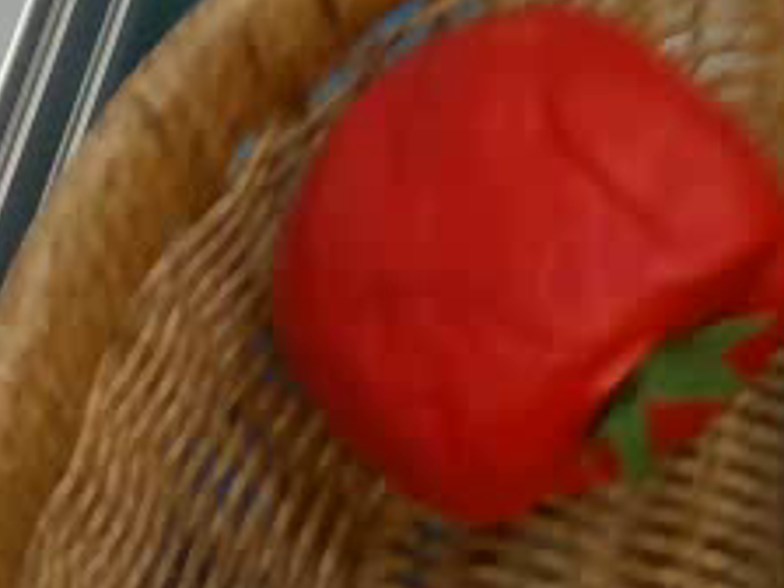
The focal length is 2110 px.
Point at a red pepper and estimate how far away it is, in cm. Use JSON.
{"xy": [540, 253], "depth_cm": 29.3}
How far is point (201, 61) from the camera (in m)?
0.314
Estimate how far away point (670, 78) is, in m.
0.306
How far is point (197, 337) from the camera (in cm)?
33.0
